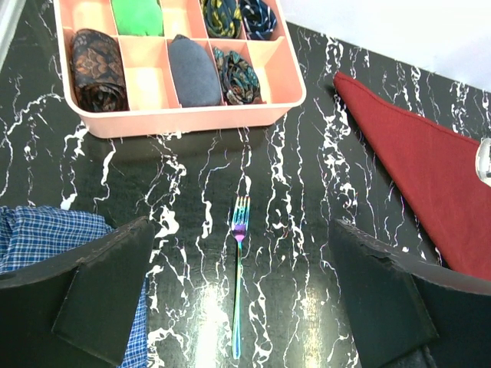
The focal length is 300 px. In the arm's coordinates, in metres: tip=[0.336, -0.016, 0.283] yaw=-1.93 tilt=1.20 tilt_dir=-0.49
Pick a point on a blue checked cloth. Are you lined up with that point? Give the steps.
Blue checked cloth: at (38, 234)
Spot straight below the gripper: (177, 261)
Offset right in the image ≈ -0.135 m
Offset up in the image ≈ 0.011 m
Image right, in the arm's axes = (cos(yaw), sin(yaw)) = (cos(-1.93), sin(-1.93)) = (-0.352, -0.936)
Image up, in the arm's axes = (-sin(yaw), cos(yaw)) = (0.936, -0.352)
Move = offset right × image right + offset up × image up = -0.135 × (-0.352, -0.936) + 0.011 × (0.936, -0.352) = (0.058, 0.122) m
Target = tip + move = (0.336, -0.016) + (0.058, 0.122) = (0.394, 0.106) m
Length of the move = √(0.058² + 0.122²) = 0.135 m
Lined up (within 0.02 m)? 0.135 ≥ 0.02, so no
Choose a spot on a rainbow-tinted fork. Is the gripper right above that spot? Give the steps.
Rainbow-tinted fork: at (239, 284)
Spot straight below the gripper: (177, 261)
Offset right in the image ≈ 0.088 m
Offset up in the image ≈ -0.029 m
Image right, in the arm's axes = (cos(yaw), sin(yaw)) = (cos(-1.93), sin(-1.93)) = (-0.352, -0.936)
Image up, in the arm's axes = (-sin(yaw), cos(yaw)) = (0.936, -0.352)
Move = offset right × image right + offset up × image up = 0.088 × (-0.352, -0.936) + (-0.029) × (0.936, -0.352) = (-0.058, -0.072) m
Target = tip + move = (0.336, -0.016) + (-0.058, -0.072) = (0.278, -0.088) m
Length of the move = √((-0.058)² + (-0.072)²) = 0.092 m
Lined up (within 0.02 m)? 0.092 ≥ 0.02, so no
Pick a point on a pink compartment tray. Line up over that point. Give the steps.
Pink compartment tray: at (192, 118)
Spot straight below the gripper: (177, 261)
Offset right in the image ≈ -0.001 m
Offset up in the image ≈ 0.178 m
Image right, in the arm's axes = (cos(yaw), sin(yaw)) = (cos(-1.93), sin(-1.93)) = (-0.352, -0.936)
Image up, in the arm's axes = (-sin(yaw), cos(yaw)) = (0.936, -0.352)
Move = offset right × image right + offset up × image up = -0.001 × (-0.352, -0.936) + 0.178 × (0.936, -0.352) = (0.167, -0.062) m
Target = tip + move = (0.336, -0.016) + (0.167, -0.062) = (0.503, -0.078) m
Length of the move = √(0.167² + (-0.062)²) = 0.178 m
Lined up already (within 0.02 m)? 0.178 ≥ 0.02, so no
